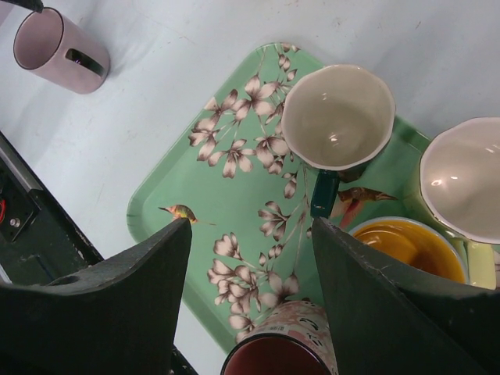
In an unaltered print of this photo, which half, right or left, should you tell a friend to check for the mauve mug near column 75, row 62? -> Left.
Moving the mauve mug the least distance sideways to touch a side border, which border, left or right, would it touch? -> Left.
